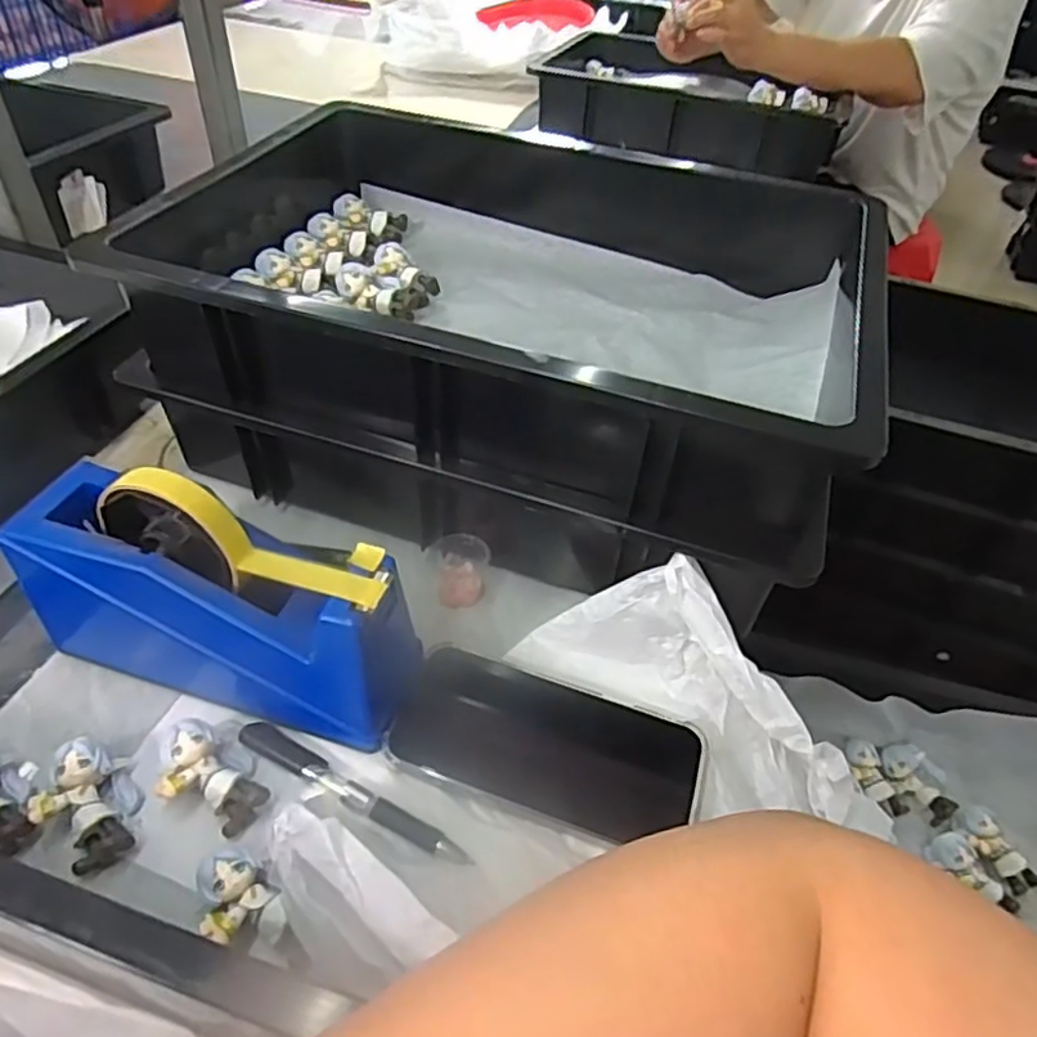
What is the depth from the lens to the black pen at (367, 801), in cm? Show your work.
Edge pixels: (244, 727), (469, 860)
True size parallel to the image plane ≈ 13.6 cm
Size in the image = √((469 − 244)² + (860 − 727)²) = 261 px
Focal length ≈ 740 px
Distance from the camera = focal length × true size / size in the image = 740 × 13.6 / 261 = 38.6 cm
